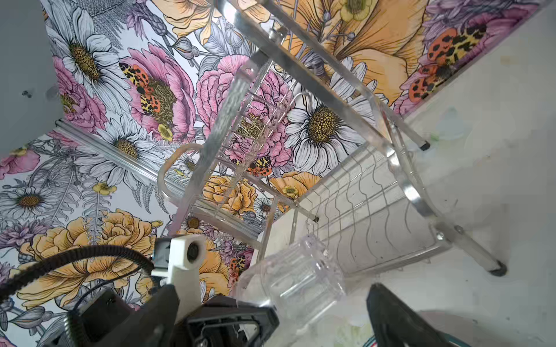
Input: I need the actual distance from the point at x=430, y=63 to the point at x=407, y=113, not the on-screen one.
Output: The Euclidean distance from the point at x=430, y=63 to the point at x=407, y=113 measures 10.7cm.
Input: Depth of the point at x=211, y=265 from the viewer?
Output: The estimated depth of the point at x=211, y=265 from the camera is 84.4cm.
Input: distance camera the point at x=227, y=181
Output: The distance between the camera and the point at x=227, y=181 comes out to 83.2cm.
